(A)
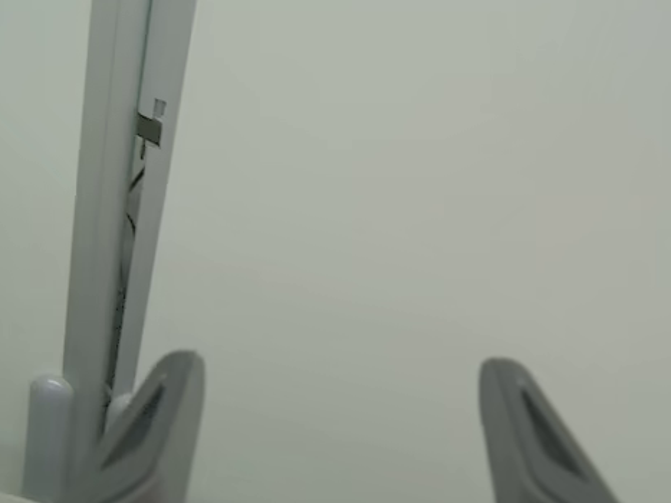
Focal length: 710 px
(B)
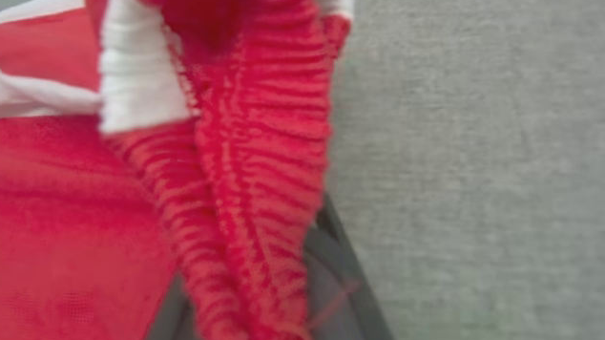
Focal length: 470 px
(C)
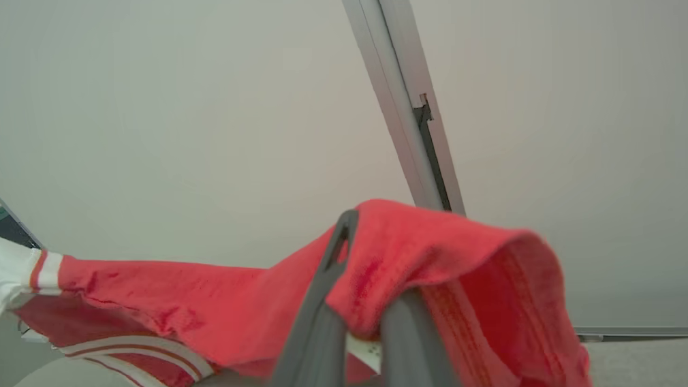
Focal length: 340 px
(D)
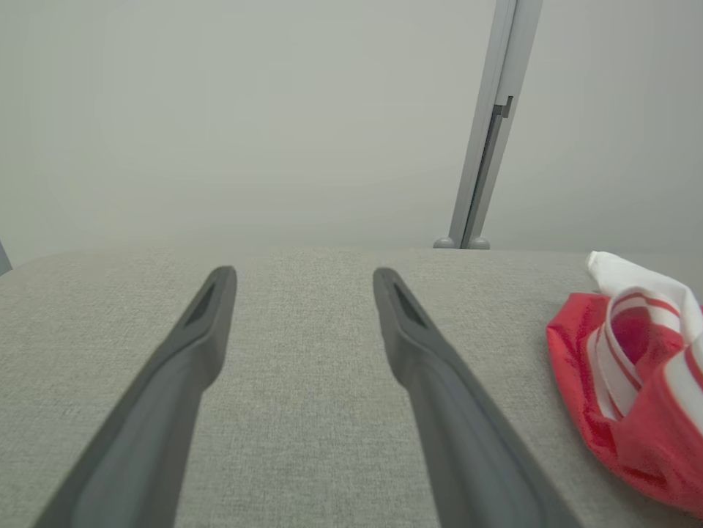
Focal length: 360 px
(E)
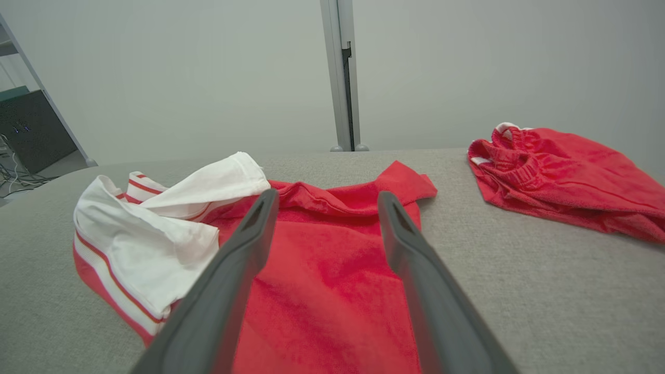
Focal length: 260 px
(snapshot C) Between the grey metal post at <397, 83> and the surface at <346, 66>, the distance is 6.4 cm.
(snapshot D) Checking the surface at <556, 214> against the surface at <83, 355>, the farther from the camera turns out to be the surface at <556, 214>.
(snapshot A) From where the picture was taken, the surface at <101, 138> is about 51.9 cm away.
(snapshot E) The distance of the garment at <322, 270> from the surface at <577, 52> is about 69.2 cm.
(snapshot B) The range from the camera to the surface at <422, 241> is 10.8 cm.
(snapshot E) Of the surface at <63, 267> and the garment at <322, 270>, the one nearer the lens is the garment at <322, 270>.
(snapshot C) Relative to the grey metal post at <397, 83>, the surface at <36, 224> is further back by 35.0 cm.
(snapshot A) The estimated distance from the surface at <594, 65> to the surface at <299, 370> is 31.2 cm.
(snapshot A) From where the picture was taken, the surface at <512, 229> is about 51.2 cm away.
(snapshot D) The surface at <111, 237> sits 68.7 cm from the camera.
